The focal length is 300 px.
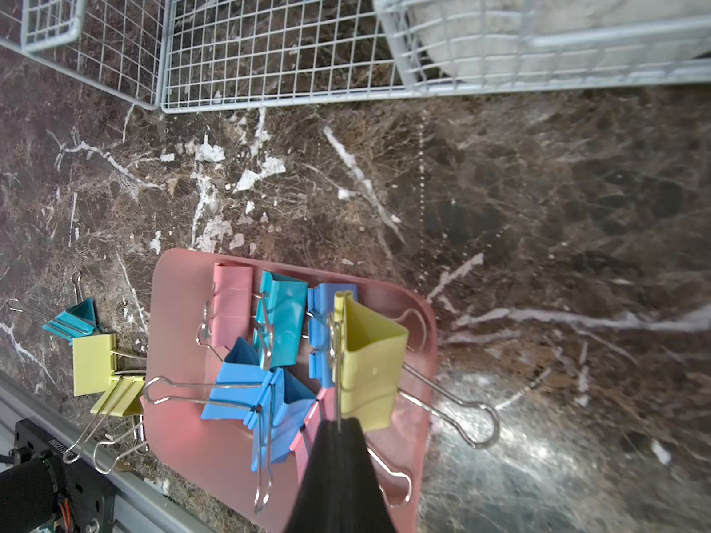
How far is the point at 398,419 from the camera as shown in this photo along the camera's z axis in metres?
0.171

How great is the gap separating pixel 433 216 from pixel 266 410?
14.3cm

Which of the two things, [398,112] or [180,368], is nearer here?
[398,112]

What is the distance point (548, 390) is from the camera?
14.6 centimetres

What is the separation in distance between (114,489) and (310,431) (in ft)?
0.849

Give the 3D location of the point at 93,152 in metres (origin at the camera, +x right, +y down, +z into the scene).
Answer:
(-0.272, -0.111, 0.289)

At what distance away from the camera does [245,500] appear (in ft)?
0.662

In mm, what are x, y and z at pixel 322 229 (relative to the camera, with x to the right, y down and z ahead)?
(-22, -22, 190)

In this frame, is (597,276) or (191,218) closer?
(597,276)

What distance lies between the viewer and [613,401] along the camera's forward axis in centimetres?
13.8

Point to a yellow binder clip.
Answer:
(368,364)

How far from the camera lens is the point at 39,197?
334 mm

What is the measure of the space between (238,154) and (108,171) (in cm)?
17.2

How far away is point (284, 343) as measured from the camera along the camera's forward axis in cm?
17.9

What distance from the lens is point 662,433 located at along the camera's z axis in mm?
132

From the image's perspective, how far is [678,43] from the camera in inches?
4.27

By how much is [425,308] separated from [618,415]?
0.292 feet

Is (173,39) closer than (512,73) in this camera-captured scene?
No
